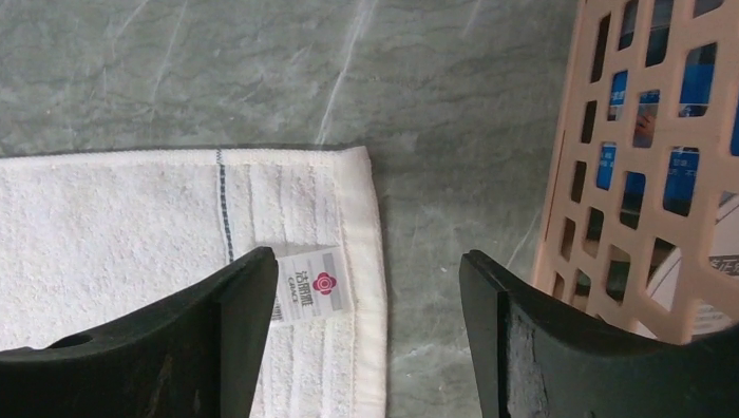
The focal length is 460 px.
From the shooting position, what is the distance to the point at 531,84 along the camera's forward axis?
178 millimetres

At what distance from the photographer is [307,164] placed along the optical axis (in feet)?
0.65

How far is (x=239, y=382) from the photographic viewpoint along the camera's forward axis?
0.374 feet

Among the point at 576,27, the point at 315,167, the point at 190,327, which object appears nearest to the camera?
the point at 190,327

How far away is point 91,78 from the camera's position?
20.7cm

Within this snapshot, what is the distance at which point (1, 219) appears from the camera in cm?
22.6

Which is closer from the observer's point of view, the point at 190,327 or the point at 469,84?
the point at 190,327

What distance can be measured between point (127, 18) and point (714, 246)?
0.735 feet

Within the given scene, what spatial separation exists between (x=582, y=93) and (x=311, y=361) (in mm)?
160

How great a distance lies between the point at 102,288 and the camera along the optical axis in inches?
8.80

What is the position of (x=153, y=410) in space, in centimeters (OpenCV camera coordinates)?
(-3.4, 3.2, 7.4)

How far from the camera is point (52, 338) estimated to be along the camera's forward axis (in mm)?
233

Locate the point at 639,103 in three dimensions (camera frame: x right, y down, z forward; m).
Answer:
(0.072, -0.028, 0.118)

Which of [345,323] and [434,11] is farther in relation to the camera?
[345,323]

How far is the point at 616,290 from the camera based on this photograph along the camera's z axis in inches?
4.82

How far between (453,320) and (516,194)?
2.40 inches

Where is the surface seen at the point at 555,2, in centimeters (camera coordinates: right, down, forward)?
(7.2, -8.0, 17.2)

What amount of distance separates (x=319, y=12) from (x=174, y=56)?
66 mm

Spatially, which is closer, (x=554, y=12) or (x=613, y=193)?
(x=613, y=193)

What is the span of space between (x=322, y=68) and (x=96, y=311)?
0.527 feet

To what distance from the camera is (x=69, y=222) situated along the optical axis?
220 mm

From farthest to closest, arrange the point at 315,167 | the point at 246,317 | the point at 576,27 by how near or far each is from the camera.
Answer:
the point at 315,167, the point at 576,27, the point at 246,317

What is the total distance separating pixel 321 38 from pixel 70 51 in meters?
0.12
